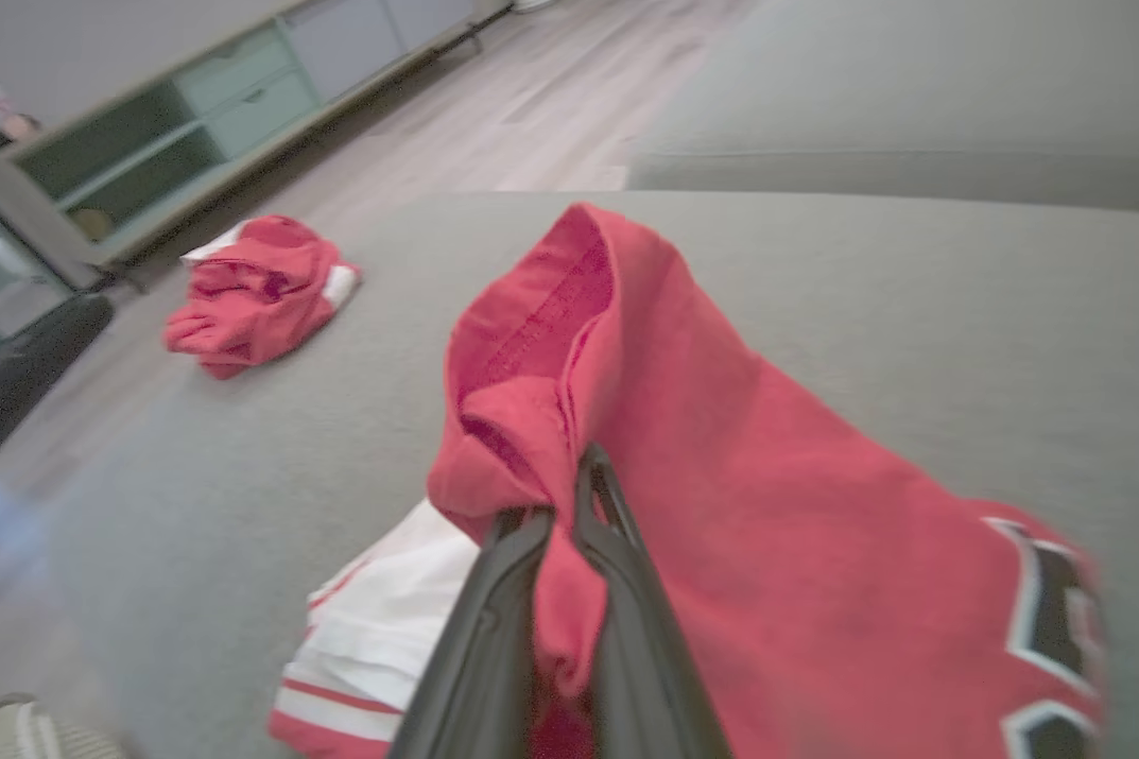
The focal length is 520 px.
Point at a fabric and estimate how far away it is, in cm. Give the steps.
Position in the image: (272, 282)
Endpoints: (183, 351), (322, 239)
Size in the image = √((322 − 183)² + (351 − 239)²) = 179 px
Actual size ≈ 14.3 cm
Distance = focal length × actual size ÷ size in the image = 520 × 14.3 ÷ 179 = 41.5 cm
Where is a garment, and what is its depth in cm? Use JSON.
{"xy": [884, 601], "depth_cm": 14.9}
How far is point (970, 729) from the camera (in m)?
0.129
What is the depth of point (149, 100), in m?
1.768
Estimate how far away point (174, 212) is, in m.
1.735
